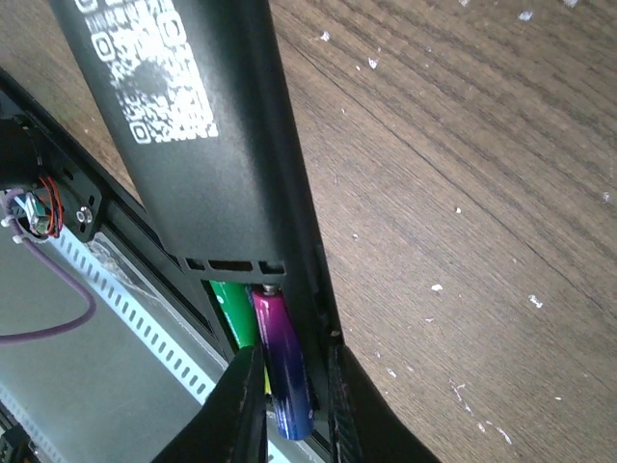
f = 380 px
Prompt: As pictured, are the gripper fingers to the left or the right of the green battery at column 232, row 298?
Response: right

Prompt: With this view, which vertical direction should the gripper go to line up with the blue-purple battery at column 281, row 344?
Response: up

